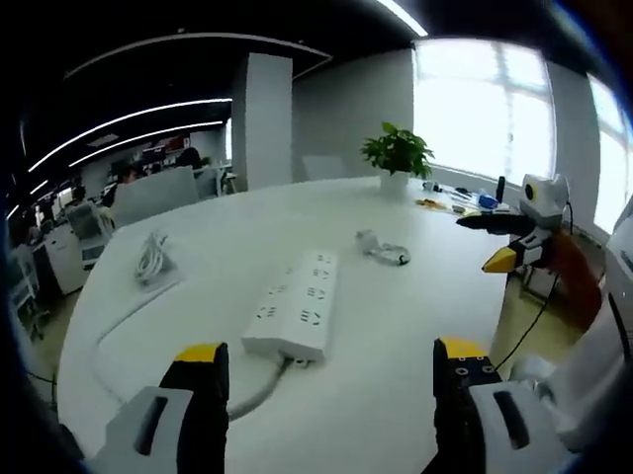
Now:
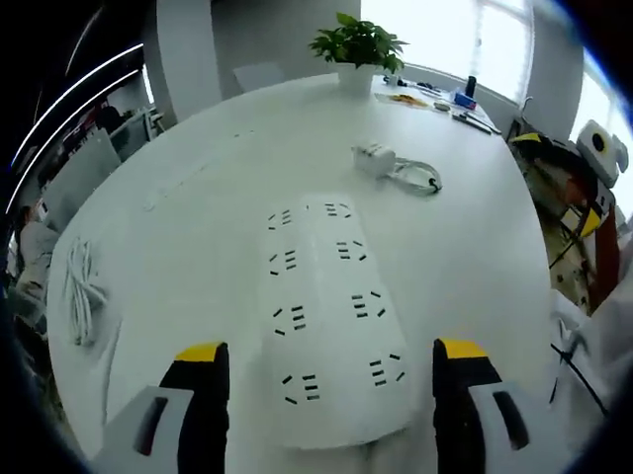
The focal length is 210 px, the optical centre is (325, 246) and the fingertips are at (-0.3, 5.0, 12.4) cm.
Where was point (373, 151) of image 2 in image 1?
[364, 234]
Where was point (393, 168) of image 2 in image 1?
[377, 248]
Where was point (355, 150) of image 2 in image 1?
[356, 234]
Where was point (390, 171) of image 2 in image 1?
[372, 249]
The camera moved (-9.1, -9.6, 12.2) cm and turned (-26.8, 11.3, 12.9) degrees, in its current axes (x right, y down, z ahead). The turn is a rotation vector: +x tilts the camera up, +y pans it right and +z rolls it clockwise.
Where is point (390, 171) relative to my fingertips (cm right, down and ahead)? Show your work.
Same point in image 1: (372, 249)
Lens distortion: small
With the camera's turn undone = (372, 249) rotated by (26.8, -11.3, -12.9) degrees = (320, 138)
Shift in x = 320 - 390 = -70 px
Pixels from centre = 320 - 325 = -5 px
Depth = (focal length * move right - pixels from centre * move ahead) / shift = (210 * (-9.1) - (-5) * 12.2) / (-70) = (-1911 - (-61)) / (-70) = -1850 / (-70) = 26.4 cm
Right of the camera: about 8.9 cm
Down from the camera: about -10.3 cm
Offset = (right, down, depth) - fingertips = (8.9, -10.3, 26.4) - (-0.3, 5.0, 12.4) = (9.2, -15.3, 14.0) cm
Between the fingers? no
